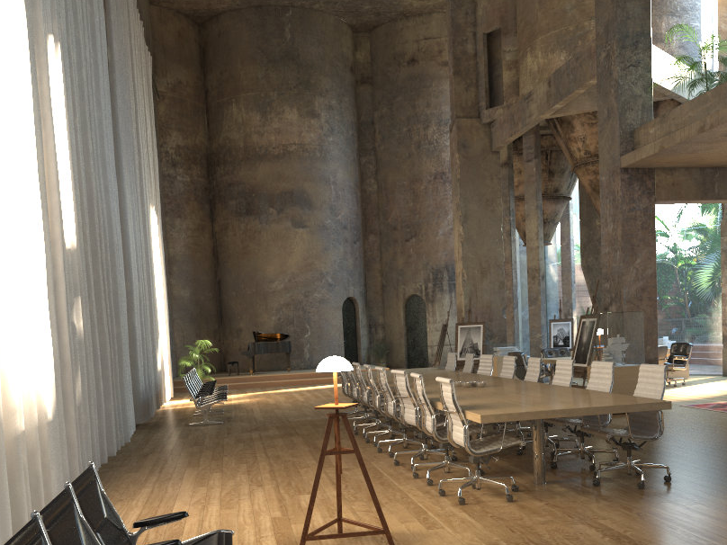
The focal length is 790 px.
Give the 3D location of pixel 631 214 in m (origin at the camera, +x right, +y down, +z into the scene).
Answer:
(4.33, -0.93, 12.91)

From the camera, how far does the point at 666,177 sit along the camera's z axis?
13057mm

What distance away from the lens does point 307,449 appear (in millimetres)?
9760

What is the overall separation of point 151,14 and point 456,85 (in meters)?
10.7

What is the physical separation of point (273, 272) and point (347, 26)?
8604mm

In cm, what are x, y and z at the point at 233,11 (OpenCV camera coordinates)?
(-399, -796, 2620)

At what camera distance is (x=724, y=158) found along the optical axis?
12.5 meters

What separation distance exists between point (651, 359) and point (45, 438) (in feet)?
32.1

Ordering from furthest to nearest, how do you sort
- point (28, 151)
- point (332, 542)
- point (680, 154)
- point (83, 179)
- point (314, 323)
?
point (314, 323) → point (680, 154) → point (83, 179) → point (28, 151) → point (332, 542)

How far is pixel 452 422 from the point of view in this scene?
21.9 ft

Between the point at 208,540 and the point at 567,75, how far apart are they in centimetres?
1353

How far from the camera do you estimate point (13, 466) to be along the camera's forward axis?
536 cm

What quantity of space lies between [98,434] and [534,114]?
11805mm

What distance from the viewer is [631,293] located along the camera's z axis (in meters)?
12.8

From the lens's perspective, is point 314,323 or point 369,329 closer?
point 314,323

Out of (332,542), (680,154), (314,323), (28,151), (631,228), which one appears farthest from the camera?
(314,323)

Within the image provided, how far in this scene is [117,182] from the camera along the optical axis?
13.6m

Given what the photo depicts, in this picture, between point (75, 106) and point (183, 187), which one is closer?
point (75, 106)

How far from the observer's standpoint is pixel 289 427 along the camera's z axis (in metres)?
12.2

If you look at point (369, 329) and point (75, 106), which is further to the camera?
point (369, 329)

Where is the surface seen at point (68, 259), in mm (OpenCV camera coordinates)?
(-2900, -112, 8039)

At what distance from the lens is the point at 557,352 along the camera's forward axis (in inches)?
668

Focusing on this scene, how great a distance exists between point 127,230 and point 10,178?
761 cm
